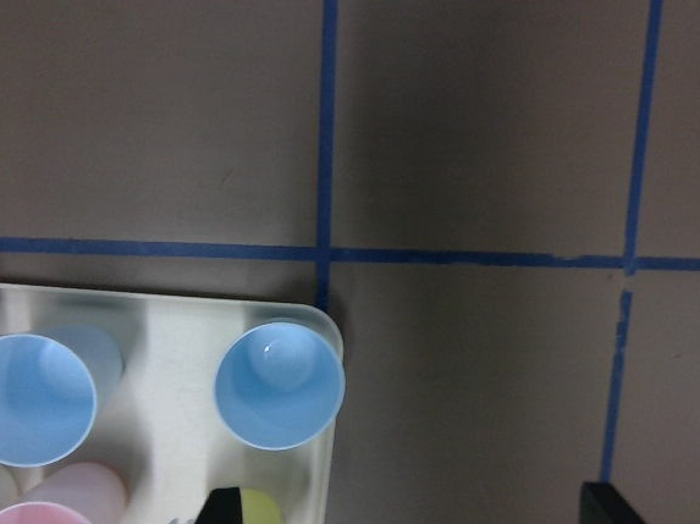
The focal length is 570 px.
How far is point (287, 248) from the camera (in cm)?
40.7
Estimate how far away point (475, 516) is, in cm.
45.7
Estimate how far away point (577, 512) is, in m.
0.469
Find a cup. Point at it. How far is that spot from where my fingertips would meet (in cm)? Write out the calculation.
Where the fingertips would meet: pixel (407, 498), depth ≈ 16.0 cm
Cup: pixel (40, 385), depth ≈ 38.6 cm
Ahead = object depth - fingertip depth = 38.6 - 16.0 = 22.6 cm
Right of the fingertips ≈ -23.3 cm
Down from the fingertips ≈ 0.4 cm
Straight-line distance = √(ahead² + right² + down²) = √(22.6² + (-23.3)² + 0.4²) = 32.5 cm
